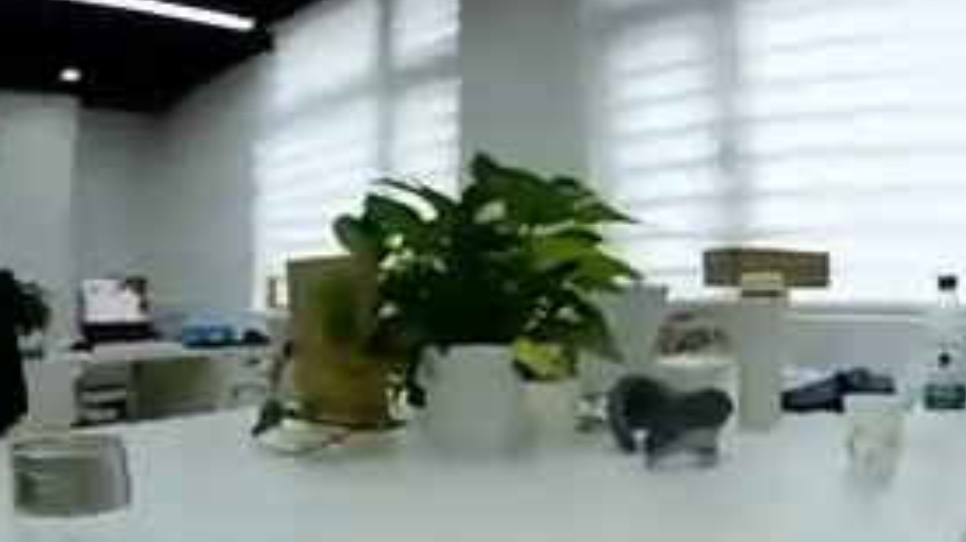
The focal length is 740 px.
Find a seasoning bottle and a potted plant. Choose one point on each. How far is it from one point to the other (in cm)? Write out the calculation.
Seasoning bottle: at (68, 484), depth ≈ 25.8 cm
Potted plant: at (498, 267), depth ≈ 84.4 cm
Offset across the image ≈ 23.8 cm
Depth offset = 84.4 − 25.8 = 58.6 cm
Total distance = √(offset across the image² + depth offset²) = √(23.8² + 58.6²) = 63.2 cm
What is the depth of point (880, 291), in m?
2.03
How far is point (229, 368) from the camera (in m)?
2.83
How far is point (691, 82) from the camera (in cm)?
238.7
